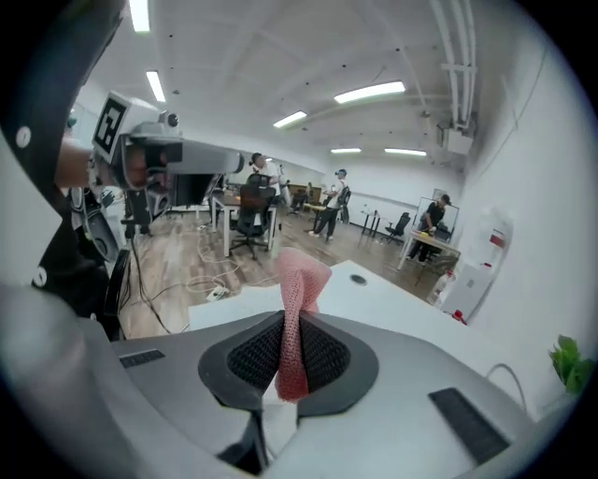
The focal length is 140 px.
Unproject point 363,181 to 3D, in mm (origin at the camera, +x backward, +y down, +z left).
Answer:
(-5208, -2388, -2747)

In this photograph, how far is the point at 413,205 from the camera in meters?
3.997

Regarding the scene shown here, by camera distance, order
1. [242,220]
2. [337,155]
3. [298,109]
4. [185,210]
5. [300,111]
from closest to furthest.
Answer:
[242,220] < [300,111] < [298,109] < [185,210] < [337,155]

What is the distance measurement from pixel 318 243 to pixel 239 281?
6.499 feet

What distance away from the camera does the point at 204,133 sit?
3.157m

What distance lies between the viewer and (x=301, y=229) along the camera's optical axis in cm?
389.6

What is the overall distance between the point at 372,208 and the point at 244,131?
17.474 ft

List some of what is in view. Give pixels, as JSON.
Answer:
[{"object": "cloth", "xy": [301, 272]}]

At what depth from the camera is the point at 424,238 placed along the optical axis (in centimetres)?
206.3

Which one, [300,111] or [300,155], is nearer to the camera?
[300,111]

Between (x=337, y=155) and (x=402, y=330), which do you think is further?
(x=337, y=155)

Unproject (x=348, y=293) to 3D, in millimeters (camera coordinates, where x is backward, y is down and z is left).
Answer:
(-397, 156, -155)

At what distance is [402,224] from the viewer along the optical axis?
399.0 centimetres

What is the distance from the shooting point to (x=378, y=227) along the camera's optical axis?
501.7 cm

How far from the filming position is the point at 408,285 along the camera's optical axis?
1929 mm

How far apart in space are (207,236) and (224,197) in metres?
0.899

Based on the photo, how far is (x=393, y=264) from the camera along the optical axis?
268.0 centimetres

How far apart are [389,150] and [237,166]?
15.820ft
